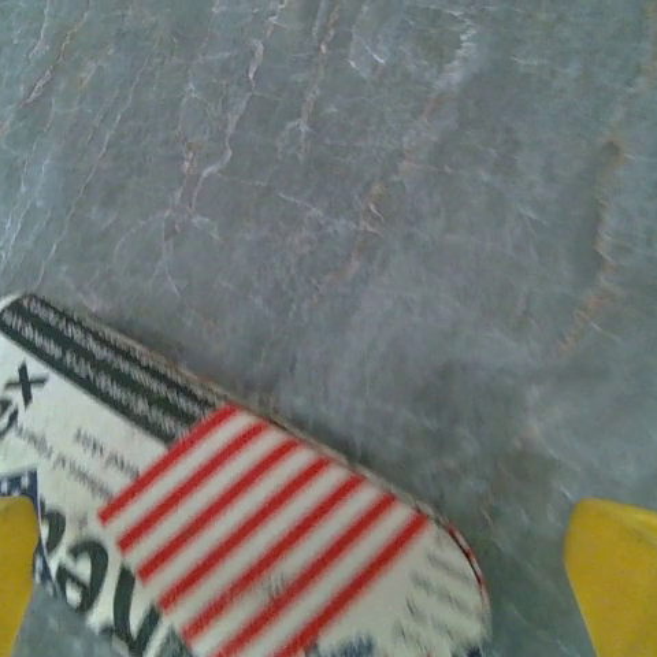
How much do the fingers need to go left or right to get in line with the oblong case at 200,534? left: 2.2cm
